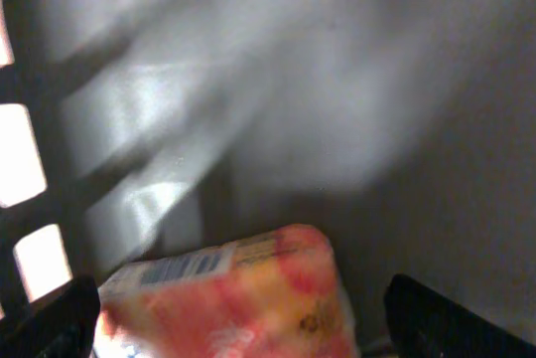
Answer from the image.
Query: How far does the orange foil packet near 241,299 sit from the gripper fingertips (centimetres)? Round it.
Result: about 1 centimetre
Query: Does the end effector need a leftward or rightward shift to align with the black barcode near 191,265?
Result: left
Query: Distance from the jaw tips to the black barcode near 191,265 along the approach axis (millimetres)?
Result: about 7 millimetres
